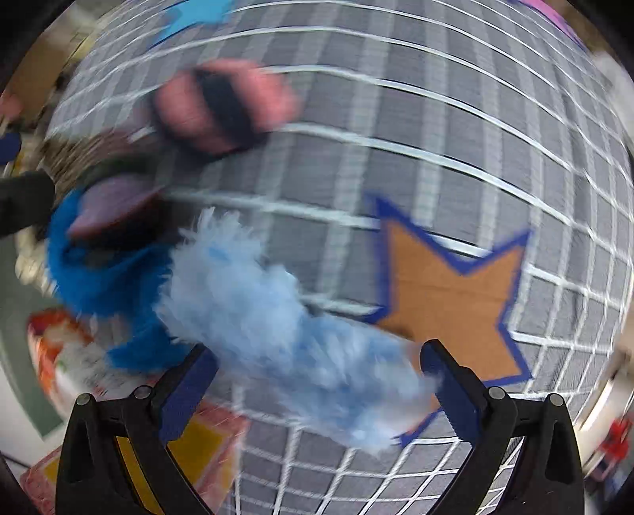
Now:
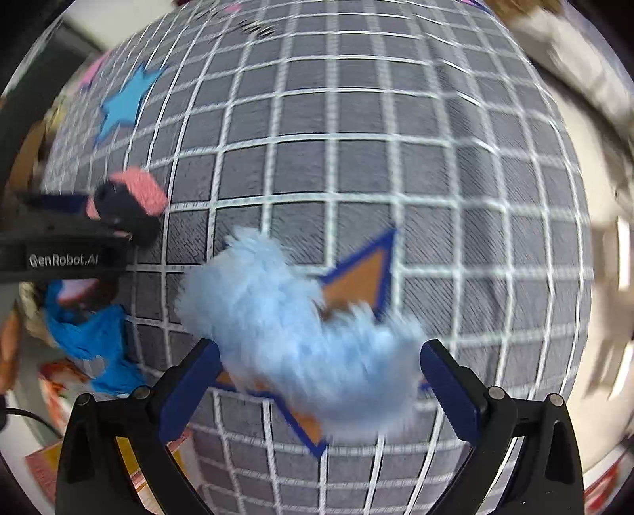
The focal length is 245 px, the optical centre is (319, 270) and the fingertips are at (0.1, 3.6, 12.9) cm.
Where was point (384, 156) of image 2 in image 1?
[528, 158]
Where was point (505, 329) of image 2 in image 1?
[574, 338]
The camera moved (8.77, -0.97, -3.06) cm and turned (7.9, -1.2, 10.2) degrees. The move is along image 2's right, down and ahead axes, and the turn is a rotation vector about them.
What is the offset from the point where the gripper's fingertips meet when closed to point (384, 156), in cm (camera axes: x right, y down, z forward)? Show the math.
Same point in image 1: (528, 158)
Lens distortion: too large to triangulate
Estimated depth ≈ 14.3 cm
Right of the camera ≈ 4.2 cm
Down from the camera ≈ -7.5 cm
Offset = (right, down, depth) - fingertips = (4.2, -7.5, 14.3) - (0.1, 3.6, 12.9) = (4.1, -11.1, 1.4) cm
If I closed now, would that point be between the fingertips? no
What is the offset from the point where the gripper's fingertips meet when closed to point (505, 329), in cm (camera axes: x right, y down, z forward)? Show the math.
Same point in image 1: (574, 338)
Lens distortion: too large to triangulate
Estimated depth ≈ 12.9 cm
Right of the camera ≈ 12.8 cm
Down from the camera ≈ 4.1 cm
Offset = (right, down, depth) - fingertips = (12.8, 4.1, 12.9) - (0.1, 3.6, 12.9) = (12.7, 0.5, 0.0) cm
If I closed now, would that point be between the fingertips? no
